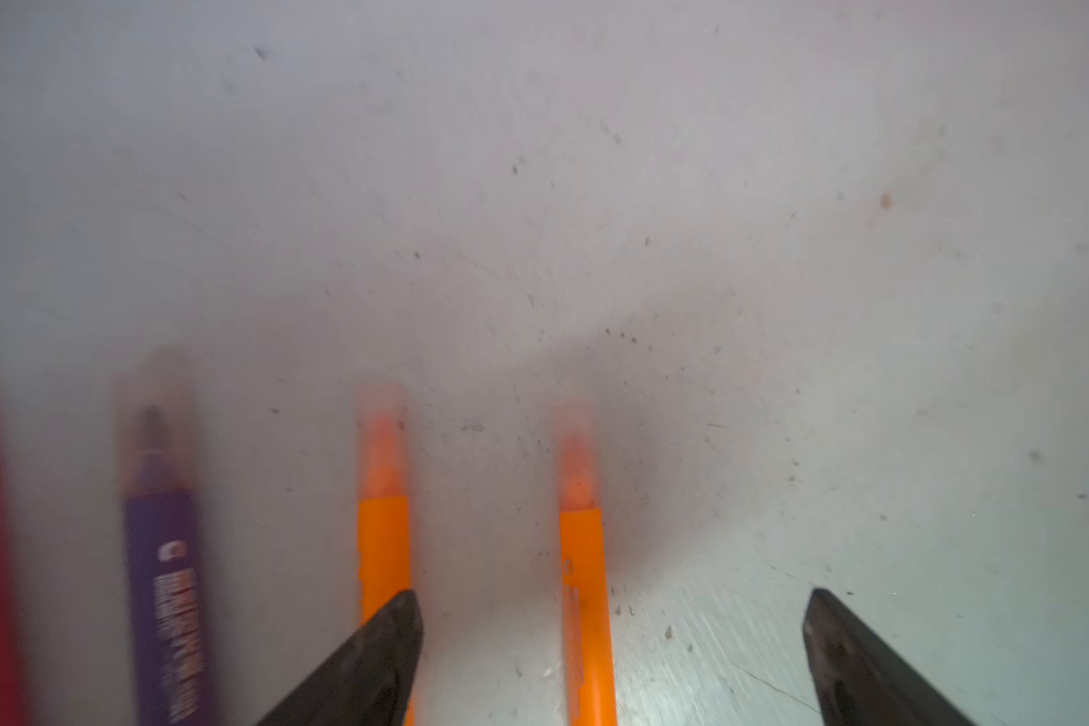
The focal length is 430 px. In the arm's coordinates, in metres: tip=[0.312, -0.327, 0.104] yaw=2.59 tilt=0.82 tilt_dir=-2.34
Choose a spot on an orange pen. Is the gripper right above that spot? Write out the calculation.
Orange pen: at (588, 594)
Going straight down, the gripper lands at: (572, 585)
Error right in the image ~ 0.006 m
Error up in the image ~ -0.004 m
Image right, in the arm's axes = (cos(yaw), sin(yaw)) = (cos(2.59), sin(2.59)) = (-0.852, 0.524)
Image up, in the arm's axes = (-sin(yaw), cos(yaw)) = (-0.524, -0.852)
Move = error right * image right + error up * image up = 0.006 * (-0.852, 0.524) + (-0.004) * (-0.524, -0.852) = (-0.003, 0.007) m
Target = tip + move = (0.312, -0.327) + (-0.003, 0.007) = (0.309, -0.320) m
Length of the move = sqrt((-0.003)**2 + 0.007**2) = 0.008 m
Lined up (within 0.02 m)? 0.008 < 0.02, so yes
